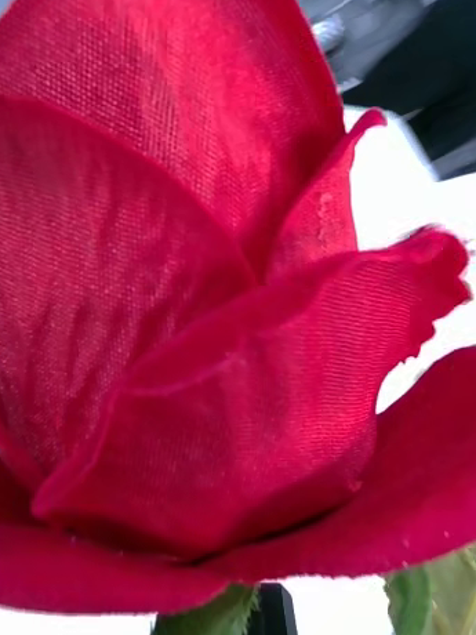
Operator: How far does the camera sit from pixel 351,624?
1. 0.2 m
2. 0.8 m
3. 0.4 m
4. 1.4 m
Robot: 3
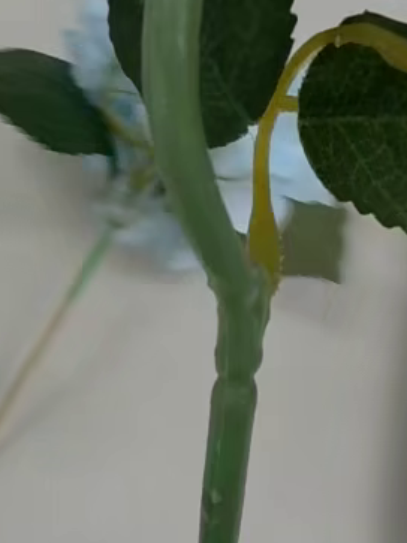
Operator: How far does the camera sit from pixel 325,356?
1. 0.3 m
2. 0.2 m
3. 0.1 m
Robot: 1
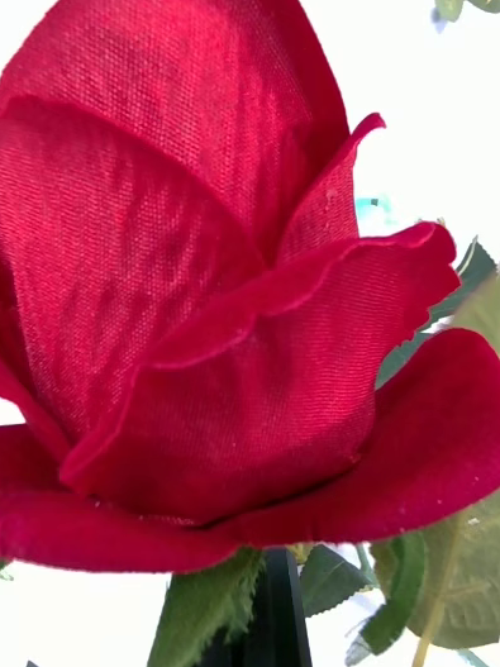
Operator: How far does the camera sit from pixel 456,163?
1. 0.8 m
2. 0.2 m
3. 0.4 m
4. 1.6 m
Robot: 3
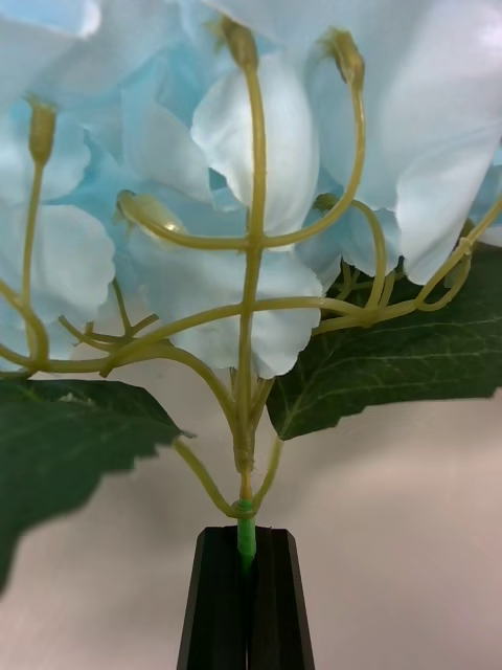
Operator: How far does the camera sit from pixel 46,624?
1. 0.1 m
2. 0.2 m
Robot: 1
